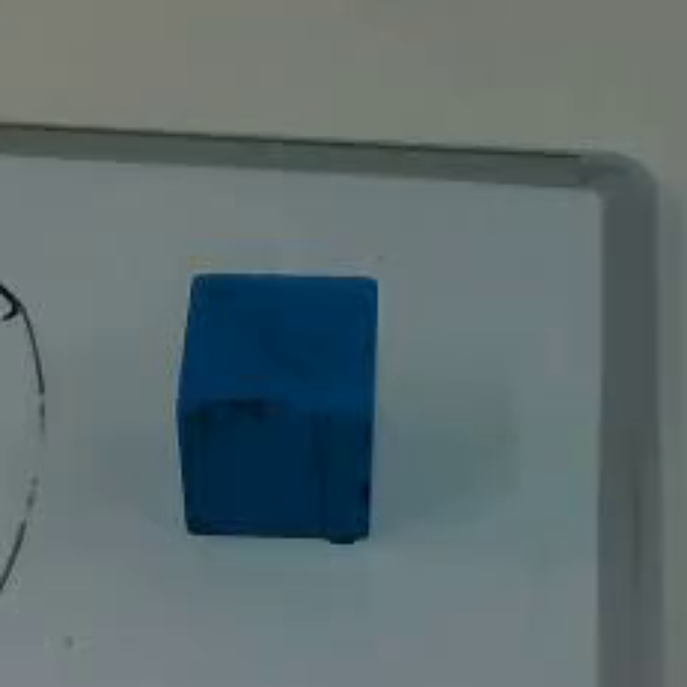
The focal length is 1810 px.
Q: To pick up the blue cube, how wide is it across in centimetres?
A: approximately 4.8cm
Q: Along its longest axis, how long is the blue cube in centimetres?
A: approximately 6.8cm
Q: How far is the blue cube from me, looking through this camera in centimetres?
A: approximately 46.0cm
